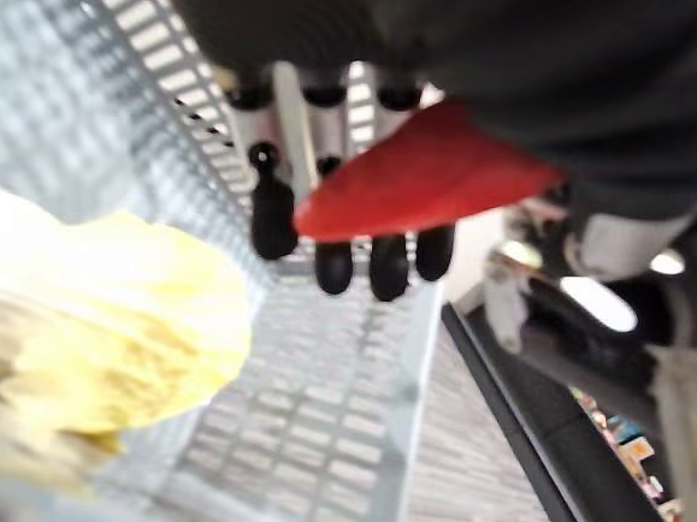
What's the distance to the surface at (x=627, y=359) from the camera position (inches)?
3.6 in
Order the surface at (x=64, y=262) and the surface at (x=609, y=332) by distance to the camera: which is closest?
the surface at (x=609, y=332)
Give me the range from the camera to the surface at (x=48, y=500). (Unit: inches)
3.4 in
Depth to the surface at (x=102, y=360), please. (Unit: inches)
5.6 in
